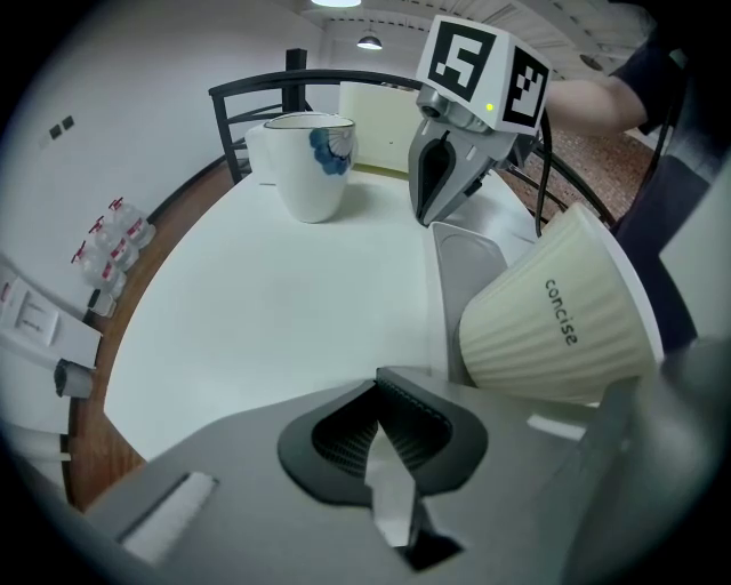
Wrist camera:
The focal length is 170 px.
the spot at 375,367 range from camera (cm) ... 11
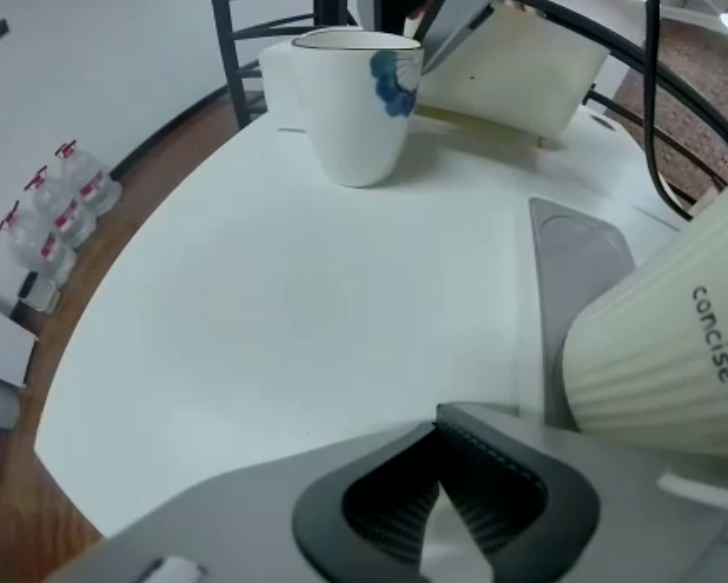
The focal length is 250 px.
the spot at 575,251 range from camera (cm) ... 12
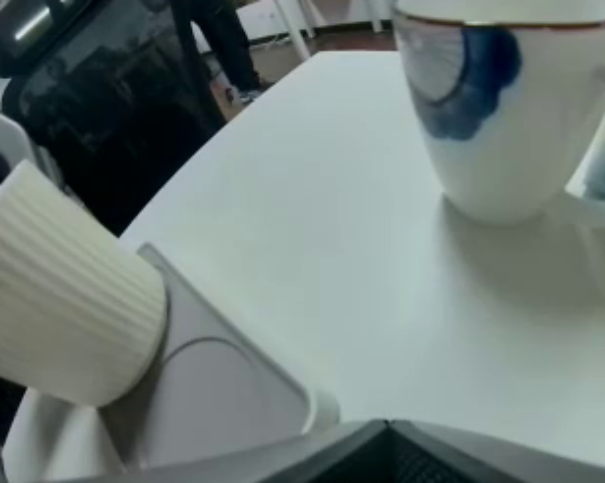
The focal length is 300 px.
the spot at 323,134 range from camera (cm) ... 23
